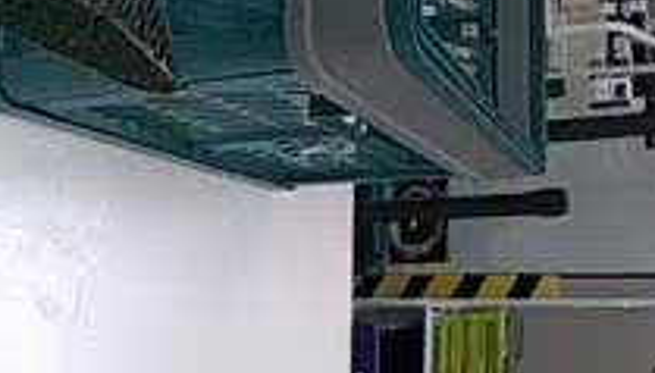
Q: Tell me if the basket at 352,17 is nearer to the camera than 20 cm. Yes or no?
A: no
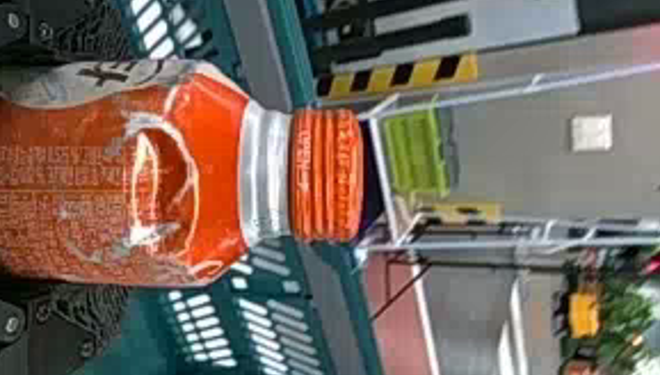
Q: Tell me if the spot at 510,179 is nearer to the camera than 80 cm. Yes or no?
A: no
